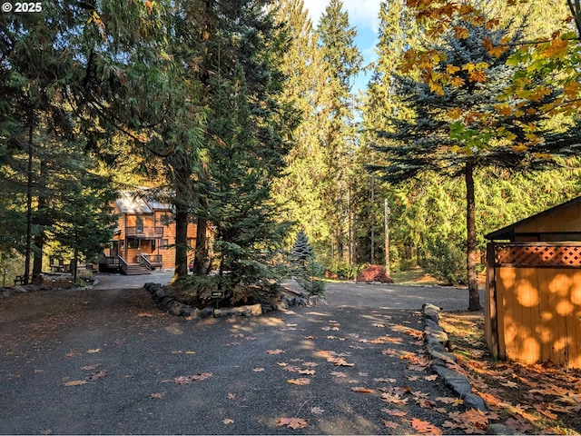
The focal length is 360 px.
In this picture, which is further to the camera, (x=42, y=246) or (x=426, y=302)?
(x=42, y=246)

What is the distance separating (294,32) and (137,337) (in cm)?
2221

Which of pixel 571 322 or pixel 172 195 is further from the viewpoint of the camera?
pixel 172 195

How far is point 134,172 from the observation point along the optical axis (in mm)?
9422

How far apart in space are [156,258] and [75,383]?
30254mm

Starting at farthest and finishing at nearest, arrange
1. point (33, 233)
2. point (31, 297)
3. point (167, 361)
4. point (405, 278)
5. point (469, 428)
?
point (405, 278) > point (33, 233) > point (31, 297) > point (167, 361) > point (469, 428)

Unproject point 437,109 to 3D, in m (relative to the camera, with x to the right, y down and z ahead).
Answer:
(3.79, -2.80, 9.29)

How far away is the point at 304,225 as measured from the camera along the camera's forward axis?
22.1 metres

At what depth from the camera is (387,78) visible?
21.4 metres

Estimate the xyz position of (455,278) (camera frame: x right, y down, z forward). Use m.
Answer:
(7.40, 2.71, 16.16)

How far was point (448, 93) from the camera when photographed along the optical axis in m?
8.31

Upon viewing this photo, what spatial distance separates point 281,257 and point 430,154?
4681 mm

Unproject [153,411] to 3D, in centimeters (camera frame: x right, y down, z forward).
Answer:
(-122, 173, 321)

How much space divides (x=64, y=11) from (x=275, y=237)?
5478 millimetres

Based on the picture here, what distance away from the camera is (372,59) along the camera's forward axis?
78.3 ft

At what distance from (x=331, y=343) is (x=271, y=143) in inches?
285

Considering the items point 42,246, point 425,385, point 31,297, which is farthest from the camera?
point 42,246

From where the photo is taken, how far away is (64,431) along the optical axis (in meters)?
2.88

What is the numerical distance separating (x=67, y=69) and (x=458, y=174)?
8.67 metres

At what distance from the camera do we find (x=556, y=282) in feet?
17.2

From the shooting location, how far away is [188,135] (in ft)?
20.9

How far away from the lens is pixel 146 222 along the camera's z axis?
3212cm

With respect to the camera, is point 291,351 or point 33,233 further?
point 33,233
